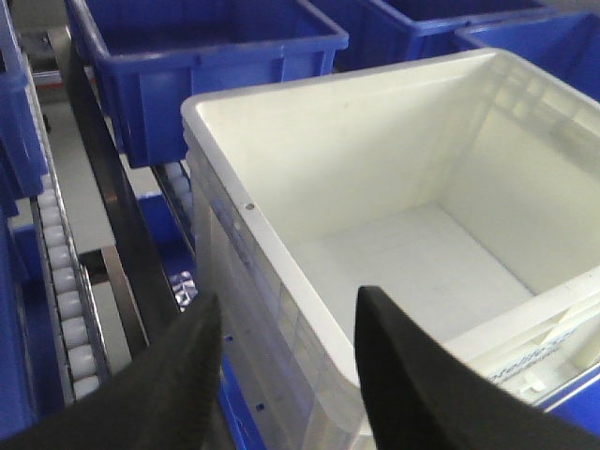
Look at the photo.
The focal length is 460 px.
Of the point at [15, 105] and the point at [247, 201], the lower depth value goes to the point at [247, 201].
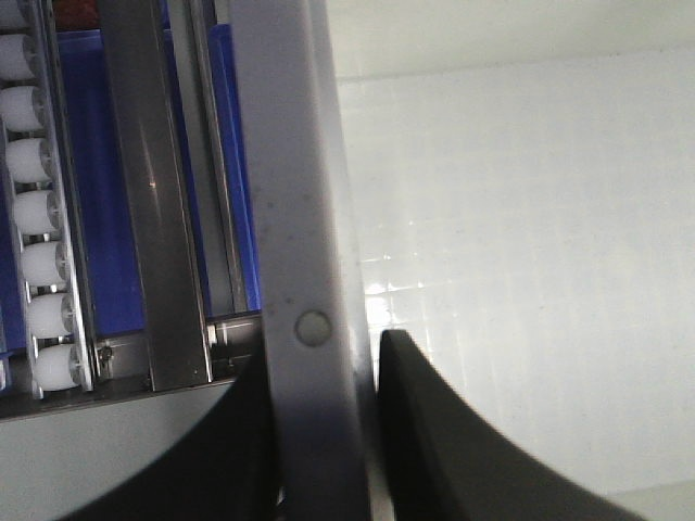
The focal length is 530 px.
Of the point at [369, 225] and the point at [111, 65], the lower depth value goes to the point at [369, 225].
